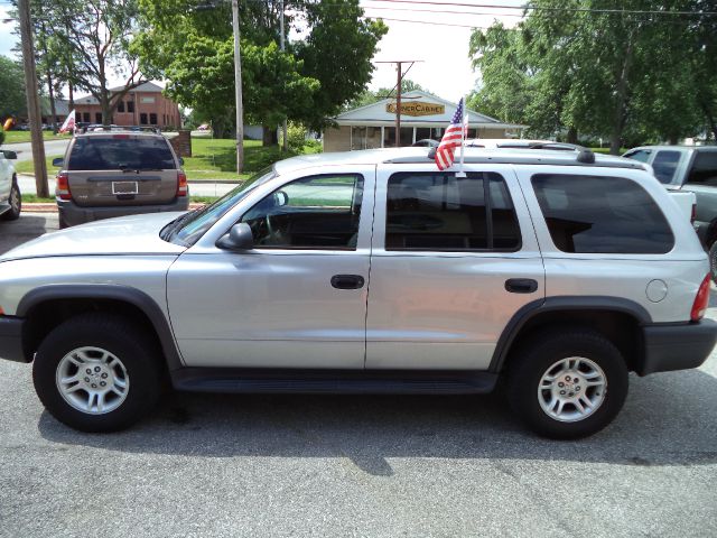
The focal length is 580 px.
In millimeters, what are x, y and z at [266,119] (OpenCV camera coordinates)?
(-4490, -7266, 28234)

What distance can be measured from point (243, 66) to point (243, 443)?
85.1 feet

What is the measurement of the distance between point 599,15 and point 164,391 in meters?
26.5

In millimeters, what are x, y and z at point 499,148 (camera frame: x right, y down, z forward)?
(1004, -860, 4148)

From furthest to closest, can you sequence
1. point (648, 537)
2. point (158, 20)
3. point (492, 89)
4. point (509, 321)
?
point (492, 89)
point (158, 20)
point (509, 321)
point (648, 537)

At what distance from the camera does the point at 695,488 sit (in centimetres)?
323

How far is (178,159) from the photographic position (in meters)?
8.96

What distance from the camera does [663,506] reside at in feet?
10.1

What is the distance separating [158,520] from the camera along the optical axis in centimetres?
283

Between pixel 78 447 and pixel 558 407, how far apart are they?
2.95m

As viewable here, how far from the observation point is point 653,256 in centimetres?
359

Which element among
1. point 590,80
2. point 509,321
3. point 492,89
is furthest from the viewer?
point 492,89

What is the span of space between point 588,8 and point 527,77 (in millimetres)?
22049

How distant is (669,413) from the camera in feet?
13.7

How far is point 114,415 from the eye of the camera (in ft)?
11.8

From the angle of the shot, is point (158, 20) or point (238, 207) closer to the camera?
point (238, 207)

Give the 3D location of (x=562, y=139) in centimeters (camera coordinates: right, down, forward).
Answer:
(1782, -1128, 5066)

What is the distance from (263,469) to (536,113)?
45.0m

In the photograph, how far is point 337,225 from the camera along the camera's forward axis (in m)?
3.74

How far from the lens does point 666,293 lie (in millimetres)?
3562

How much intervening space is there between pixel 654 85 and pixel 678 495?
1063 inches

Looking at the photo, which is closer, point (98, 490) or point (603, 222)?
point (98, 490)
